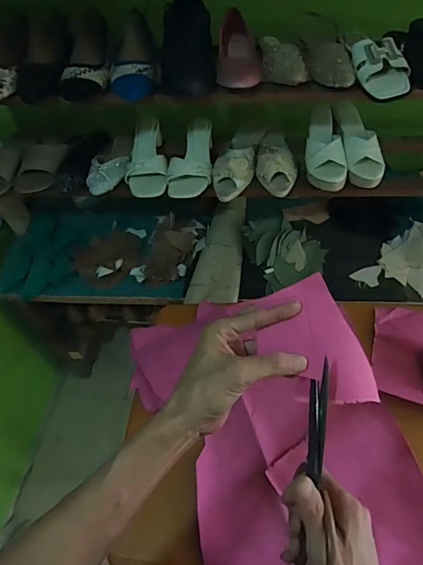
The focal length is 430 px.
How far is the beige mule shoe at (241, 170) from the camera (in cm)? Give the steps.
Edge pixels: (244, 129), (225, 202)
Physical span across the view ≈ 17.3 cm
Span in pixels = √((244 - 225)² + (202 - 129)²) = 75 px
Depth = focal length · physical span / span in pixels = 430 · 17.3 / 75 = 99.2 cm
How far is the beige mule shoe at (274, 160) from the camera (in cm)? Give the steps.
Edge pixels: (276, 132), (276, 197)
Physical span across the view ≈ 14.8 cm
Span in pixels = 197 - 132 = 65 px
Depth = focal length · physical span / span in pixels = 430 · 14.8 / 65 = 97.9 cm
